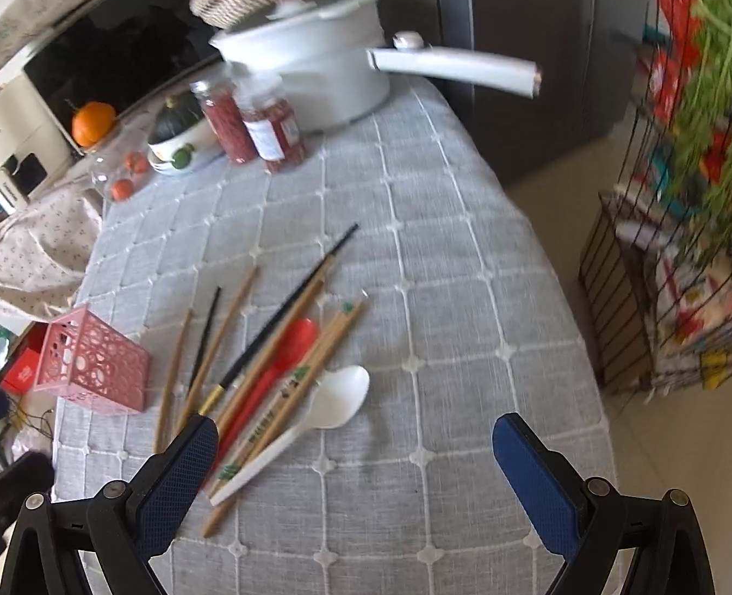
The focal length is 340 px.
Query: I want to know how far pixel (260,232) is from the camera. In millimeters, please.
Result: Looking through the camera, pixel (260,232) is about 349 mm away.
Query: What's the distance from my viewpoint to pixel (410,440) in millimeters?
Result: In camera coordinates, pixel (410,440) has a depth of 216 mm.
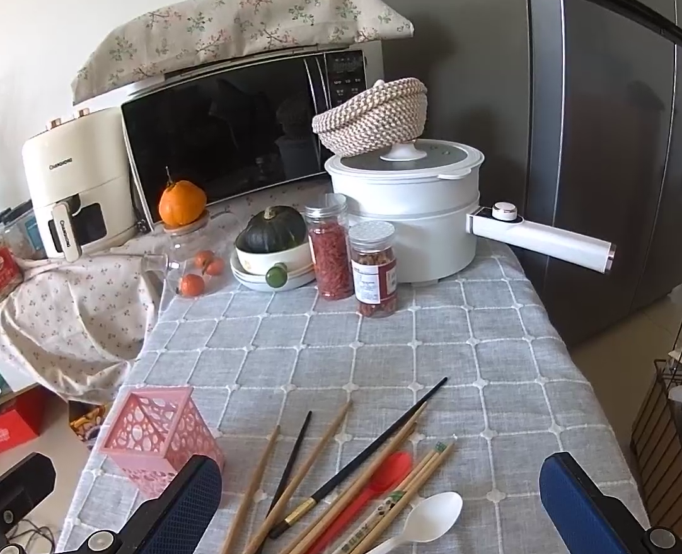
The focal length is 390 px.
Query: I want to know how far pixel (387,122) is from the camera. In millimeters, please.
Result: Looking through the camera, pixel (387,122) is about 497 mm away.
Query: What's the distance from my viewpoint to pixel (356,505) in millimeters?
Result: In camera coordinates, pixel (356,505) has a depth of 285 mm.
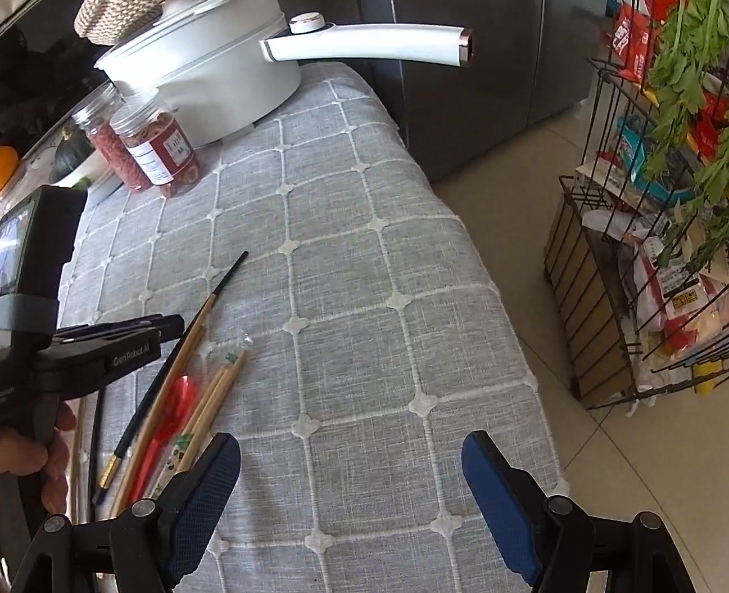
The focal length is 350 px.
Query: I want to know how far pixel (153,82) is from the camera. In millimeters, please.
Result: Looking through the camera, pixel (153,82) is about 261 mm away.
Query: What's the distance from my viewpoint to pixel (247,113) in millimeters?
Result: In camera coordinates, pixel (247,113) has a depth of 343 mm.
